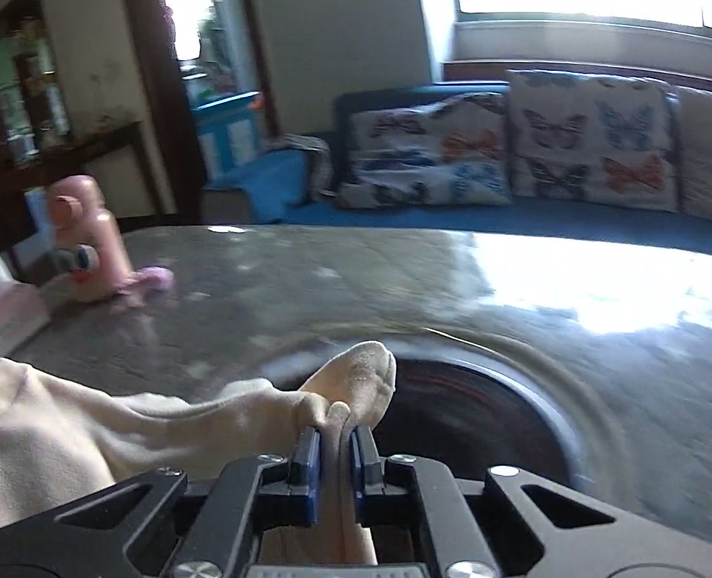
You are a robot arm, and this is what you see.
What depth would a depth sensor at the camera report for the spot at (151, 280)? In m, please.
0.501 metres or so.
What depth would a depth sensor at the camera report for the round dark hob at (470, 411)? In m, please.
It's about 0.289 metres away.
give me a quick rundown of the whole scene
A black two-jaw gripper is pinching a cream cloth over a shiny grey tabletop with a round dark area set in it. A pink bottle-like object stands on the left of the table. Behind it is a blue sofa with patterned cushions under a bright window.
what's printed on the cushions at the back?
They have butterflies in different colours on a pale background.
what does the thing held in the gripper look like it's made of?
It looks like soft fabric.
